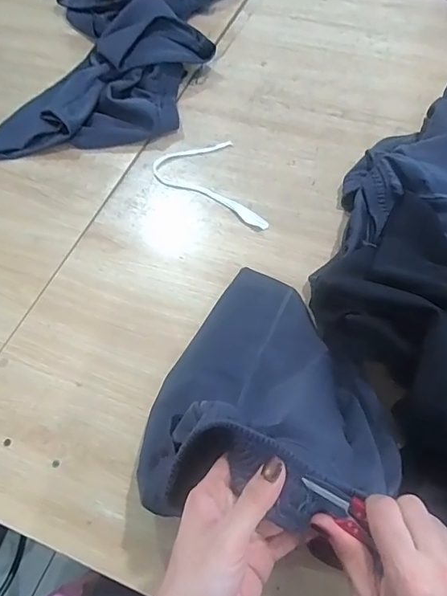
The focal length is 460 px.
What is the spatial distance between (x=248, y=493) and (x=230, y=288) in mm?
340

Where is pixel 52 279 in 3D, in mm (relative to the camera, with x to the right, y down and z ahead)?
(-240, -26, 654)

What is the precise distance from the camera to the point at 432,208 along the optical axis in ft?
1.852

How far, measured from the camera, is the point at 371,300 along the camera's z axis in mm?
459

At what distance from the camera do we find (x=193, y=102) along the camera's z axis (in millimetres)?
823

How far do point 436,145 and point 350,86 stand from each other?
0.286 meters

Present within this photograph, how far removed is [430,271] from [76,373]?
435 millimetres

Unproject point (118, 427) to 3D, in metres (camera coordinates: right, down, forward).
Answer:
(-0.119, 0.147, 0.529)

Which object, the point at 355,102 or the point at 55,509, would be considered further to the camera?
the point at 355,102

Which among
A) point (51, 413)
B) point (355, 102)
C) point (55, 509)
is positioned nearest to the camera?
point (55, 509)

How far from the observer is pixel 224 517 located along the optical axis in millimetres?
283

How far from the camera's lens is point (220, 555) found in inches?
10.44

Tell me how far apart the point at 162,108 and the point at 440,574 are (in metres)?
0.746

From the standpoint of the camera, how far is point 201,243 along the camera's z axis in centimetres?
65.9

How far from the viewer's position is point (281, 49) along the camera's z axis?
0.865 meters

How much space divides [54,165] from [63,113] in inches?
3.58

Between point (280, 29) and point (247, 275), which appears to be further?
point (280, 29)

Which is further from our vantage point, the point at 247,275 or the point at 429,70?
the point at 429,70

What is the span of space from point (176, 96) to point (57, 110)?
207 millimetres

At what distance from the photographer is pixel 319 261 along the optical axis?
2.059 ft

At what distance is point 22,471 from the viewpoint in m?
0.521

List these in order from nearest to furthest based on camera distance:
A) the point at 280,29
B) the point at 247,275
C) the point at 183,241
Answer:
the point at 247,275 → the point at 183,241 → the point at 280,29

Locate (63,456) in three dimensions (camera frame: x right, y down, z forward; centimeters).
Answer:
(-17.8, 17.7, 52.3)
